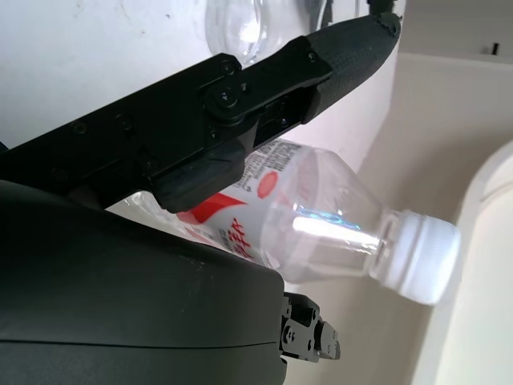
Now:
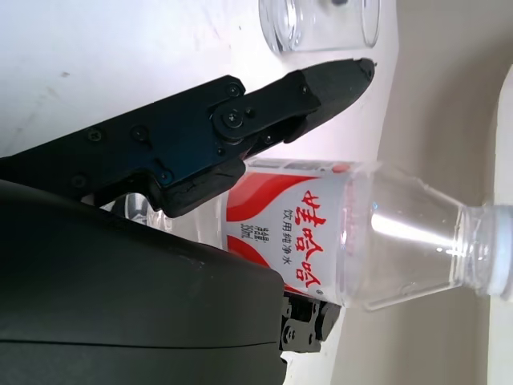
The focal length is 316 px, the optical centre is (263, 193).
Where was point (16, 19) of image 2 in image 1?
out of view
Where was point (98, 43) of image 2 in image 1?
out of view
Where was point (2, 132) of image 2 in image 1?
out of view
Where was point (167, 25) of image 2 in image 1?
out of view
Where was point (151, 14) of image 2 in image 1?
out of view
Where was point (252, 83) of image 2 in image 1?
hidden
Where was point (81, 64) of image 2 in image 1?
out of view
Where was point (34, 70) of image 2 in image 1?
out of view
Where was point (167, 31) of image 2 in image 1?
out of view
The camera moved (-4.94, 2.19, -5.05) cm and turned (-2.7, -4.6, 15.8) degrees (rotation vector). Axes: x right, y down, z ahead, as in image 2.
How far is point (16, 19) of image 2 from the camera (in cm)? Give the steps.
Match in image 1: out of view, so can't triangulate
Depth by eye: about 11.7 cm
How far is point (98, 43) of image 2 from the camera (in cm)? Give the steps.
Match in image 1: out of view, so can't triangulate
Depth by eye: about 14.4 cm
